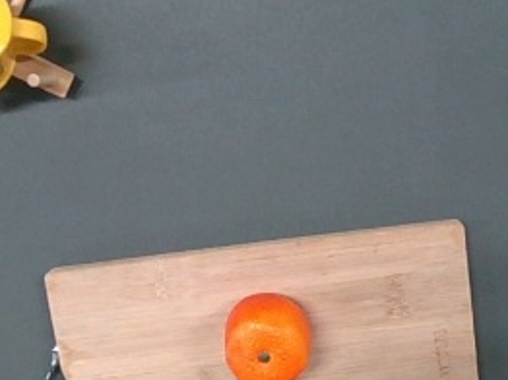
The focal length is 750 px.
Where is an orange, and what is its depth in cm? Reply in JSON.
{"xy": [268, 322], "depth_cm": 53.8}
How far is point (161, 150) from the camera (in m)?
0.59
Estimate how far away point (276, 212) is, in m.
0.59
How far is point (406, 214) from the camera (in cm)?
59.0
